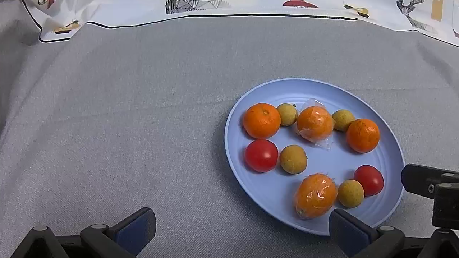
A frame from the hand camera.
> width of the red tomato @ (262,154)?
A grasp on the red tomato @ (262,154) requires a jaw opening of about 1.2 inches.
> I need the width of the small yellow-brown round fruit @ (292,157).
The width across the small yellow-brown round fruit @ (292,157) works out to 1.1 inches.
